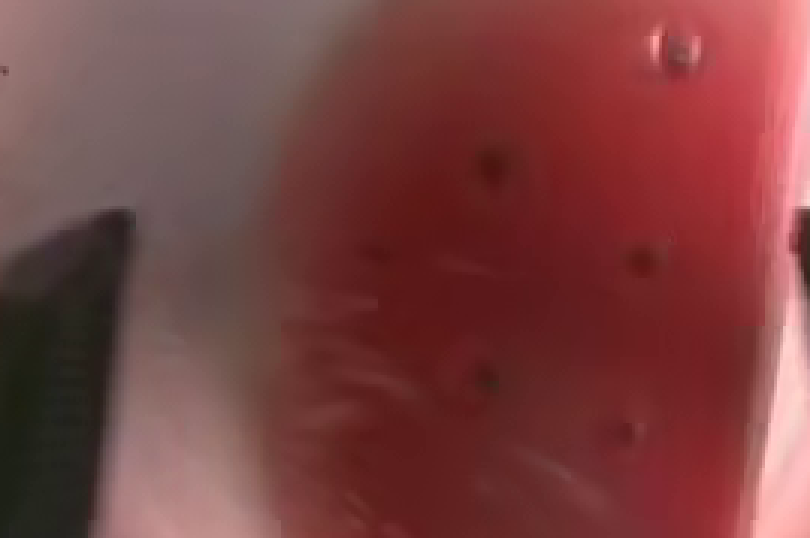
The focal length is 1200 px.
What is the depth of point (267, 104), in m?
0.144
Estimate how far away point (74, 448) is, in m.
0.100
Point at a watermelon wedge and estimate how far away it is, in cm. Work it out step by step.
Location: (542, 158)
Edge pixels: (269, 216), (779, 282)
Size in pixels = √((779 − 269)² + (282 − 216)²) = 514 px
Physical size ≈ 5.6 cm
Depth = focal length × physical size ÷ size in pixels = 1200 × 5.6 ÷ 514 = 13.1 cm
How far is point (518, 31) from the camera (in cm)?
12.6
